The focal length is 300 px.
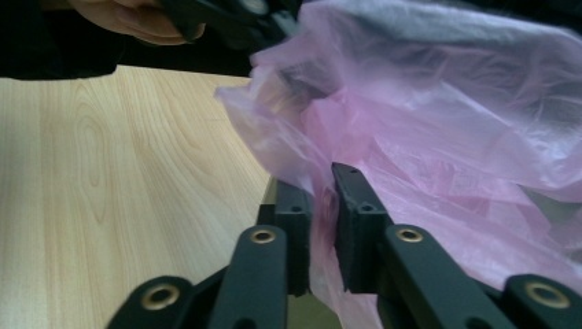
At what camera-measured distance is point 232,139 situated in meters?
0.464

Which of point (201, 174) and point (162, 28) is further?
point (201, 174)

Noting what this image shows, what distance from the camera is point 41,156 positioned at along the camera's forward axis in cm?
31.9

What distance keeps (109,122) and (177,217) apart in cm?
17.7

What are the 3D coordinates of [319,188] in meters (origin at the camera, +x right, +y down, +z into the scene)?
(0.009, 0.007, 0.091)

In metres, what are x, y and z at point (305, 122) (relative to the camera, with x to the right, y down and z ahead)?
(0.005, -0.014, 0.100)

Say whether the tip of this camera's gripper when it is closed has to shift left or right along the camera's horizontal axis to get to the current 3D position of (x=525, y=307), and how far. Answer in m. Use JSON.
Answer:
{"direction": "right", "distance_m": 0.029}

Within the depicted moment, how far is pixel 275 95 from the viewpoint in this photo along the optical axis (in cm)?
9.8

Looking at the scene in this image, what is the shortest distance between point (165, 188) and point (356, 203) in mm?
316

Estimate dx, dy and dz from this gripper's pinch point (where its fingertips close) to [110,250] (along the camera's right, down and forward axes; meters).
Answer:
(-0.174, 0.072, 0.160)

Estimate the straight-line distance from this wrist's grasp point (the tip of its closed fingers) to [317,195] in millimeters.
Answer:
22

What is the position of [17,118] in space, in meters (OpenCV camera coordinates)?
(-0.318, -0.054, 0.345)

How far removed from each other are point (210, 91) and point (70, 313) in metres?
0.406

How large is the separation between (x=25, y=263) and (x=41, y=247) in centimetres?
1.6

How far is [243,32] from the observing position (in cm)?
10.3

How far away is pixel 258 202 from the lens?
0.383 m

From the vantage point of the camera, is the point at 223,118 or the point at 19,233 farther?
the point at 223,118

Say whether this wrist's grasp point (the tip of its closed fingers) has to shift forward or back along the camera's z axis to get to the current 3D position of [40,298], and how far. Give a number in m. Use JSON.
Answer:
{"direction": "forward", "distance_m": 0.116}

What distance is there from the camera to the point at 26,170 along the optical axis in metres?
0.301

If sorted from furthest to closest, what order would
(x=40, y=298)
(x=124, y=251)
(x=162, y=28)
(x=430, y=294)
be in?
1. (x=124, y=251)
2. (x=40, y=298)
3. (x=162, y=28)
4. (x=430, y=294)

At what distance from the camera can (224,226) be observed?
13.27 inches

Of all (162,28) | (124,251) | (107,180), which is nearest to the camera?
(162,28)

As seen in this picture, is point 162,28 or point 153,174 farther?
point 153,174

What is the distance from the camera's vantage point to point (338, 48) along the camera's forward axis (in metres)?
0.110

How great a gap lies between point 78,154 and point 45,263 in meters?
0.138

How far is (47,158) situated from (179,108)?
19.3cm

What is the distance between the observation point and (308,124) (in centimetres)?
10.0
